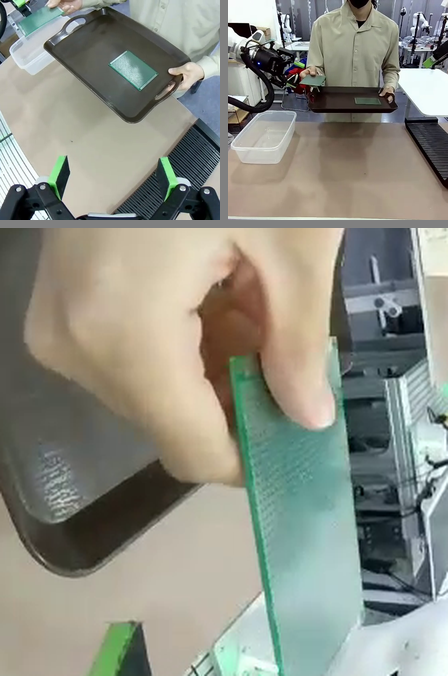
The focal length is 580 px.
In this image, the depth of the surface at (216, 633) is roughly 723 millimetres.
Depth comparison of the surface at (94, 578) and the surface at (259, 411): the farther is the surface at (94, 578).
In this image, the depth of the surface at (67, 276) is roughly 140 millimetres.
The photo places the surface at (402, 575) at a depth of 2233 millimetres.
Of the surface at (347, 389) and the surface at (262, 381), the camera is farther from the surface at (347, 389).
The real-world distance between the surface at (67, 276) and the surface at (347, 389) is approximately 1835 millimetres.
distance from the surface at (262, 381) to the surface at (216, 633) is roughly 602 millimetres
